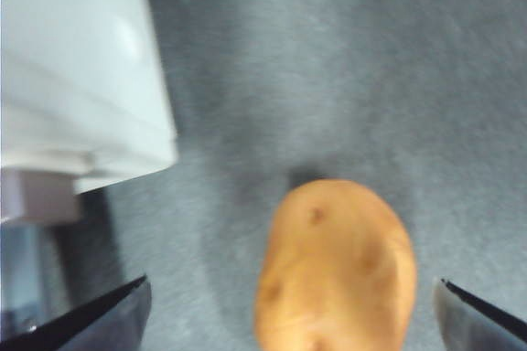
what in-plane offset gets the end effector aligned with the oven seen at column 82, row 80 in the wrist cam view 2.6 inches to the left, then 2.5 inches up
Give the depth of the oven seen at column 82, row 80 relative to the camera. Around 4.9 inches
